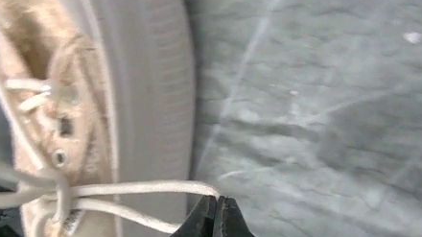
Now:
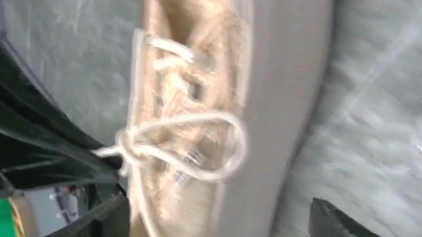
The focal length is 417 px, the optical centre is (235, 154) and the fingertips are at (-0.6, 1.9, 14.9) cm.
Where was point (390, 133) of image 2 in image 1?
[270, 128]
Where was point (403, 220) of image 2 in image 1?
[302, 212]
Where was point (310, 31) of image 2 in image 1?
[168, 41]
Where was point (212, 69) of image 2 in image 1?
[76, 99]
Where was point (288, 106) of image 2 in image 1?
[167, 122]
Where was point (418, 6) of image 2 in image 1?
out of view
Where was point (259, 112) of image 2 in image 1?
[138, 135]
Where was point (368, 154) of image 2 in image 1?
[256, 155]
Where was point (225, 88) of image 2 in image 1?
[94, 116]
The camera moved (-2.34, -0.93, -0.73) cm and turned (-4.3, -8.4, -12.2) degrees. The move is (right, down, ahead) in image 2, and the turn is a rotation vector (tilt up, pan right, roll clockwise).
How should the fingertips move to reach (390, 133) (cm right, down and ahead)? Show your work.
Match in image 1: (270, 128)
Lens distortion: small
With the camera's turn undone = (270, 128) rotated by (4.3, 8.4, 12.2) degrees = (341, 110)
Disparity in x = 341 - 390 = -49 px
Pixels from centre = 341 - 235 = 106 px
Depth = (focal length · move right - pixels from centre · move ahead) / disparity = (417 · (-2.34) - 106 · (-0.73)) / (-49) = (-975.78 - (-77.38)) / (-49) = -898.4 / (-49) = 18.3 cm
Right of the camera = (x - centre x) · depth / focal length = (390 - 235) · 18.3 / 417 = 6.8 cm
Down from the camera = (y - centre y) · depth / focal length = (133 - 154) · 18.3 / 417 = -0.9 cm
From the fingertips = (right, down, depth) - fingertips = (6.8, -0.9, 18.3) - (-0.6, 1.9, 14.9) = (7.4, -2.8, 3.4) cm
Between the fingers? no
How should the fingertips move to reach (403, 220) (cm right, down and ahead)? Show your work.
Match in image 1: (302, 212)
Lens distortion: small
With the camera's turn undone = (302, 212) rotated by (4.3, 8.4, 12.2) degrees = (354, 202)
Disparity in x = 354 - 403 = -49 px
Pixels from centre = 354 - 235 = 119 px
Depth = (focal length · move right - pixels from centre · move ahead) / disparity = (417 · (-2.34) - 119 · (-0.73)) / (-49) = (-975.78 - (-86.87)) / (-49) = -888.91 / (-49) = 18.1 cm
Right of the camera = (x - centre x) · depth / focal length = (403 - 235) · 18.1 / 417 = 7.3 cm
Down from the camera = (y - centre y) · depth / focal length = (220 - 154) · 18.1 / 417 = 2.9 cm
From the fingertips = (right, down, depth) - fingertips = (7.3, 2.9, 18.1) - (-0.6, 1.9, 14.9) = (7.9, 1.0, 3.2) cm
Between the fingers? no
